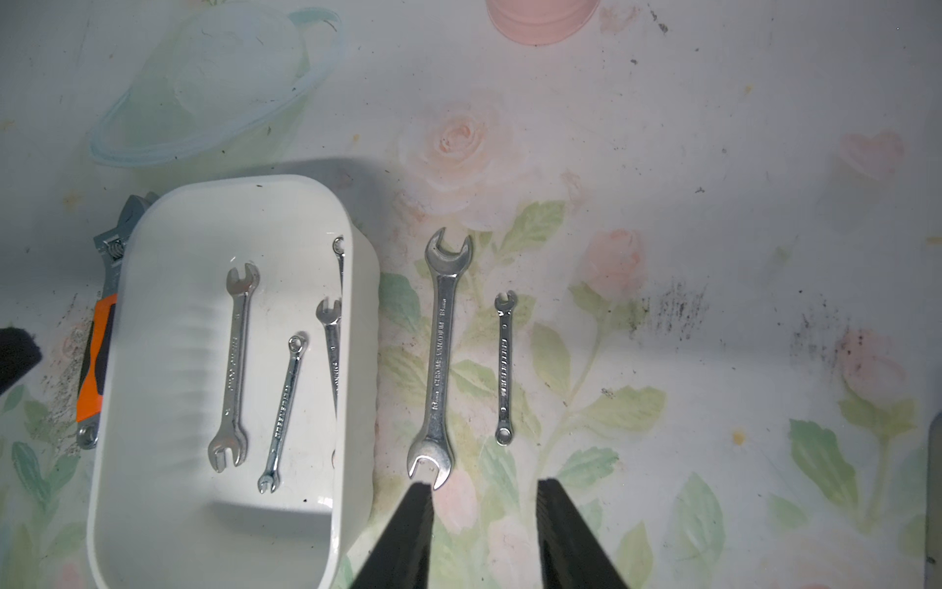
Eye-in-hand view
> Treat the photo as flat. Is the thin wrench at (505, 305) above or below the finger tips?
above
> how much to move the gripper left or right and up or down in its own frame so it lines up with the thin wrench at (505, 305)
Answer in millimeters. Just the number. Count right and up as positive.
(22, -22)
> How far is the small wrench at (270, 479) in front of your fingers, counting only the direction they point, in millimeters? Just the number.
103
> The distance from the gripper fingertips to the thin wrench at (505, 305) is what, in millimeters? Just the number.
155
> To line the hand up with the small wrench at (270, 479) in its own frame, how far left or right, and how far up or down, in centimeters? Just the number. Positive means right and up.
(-15.5, -13.5)
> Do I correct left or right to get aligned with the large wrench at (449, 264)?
left
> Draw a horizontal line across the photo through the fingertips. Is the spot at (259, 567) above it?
no
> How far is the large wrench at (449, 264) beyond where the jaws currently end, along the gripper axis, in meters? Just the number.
0.173
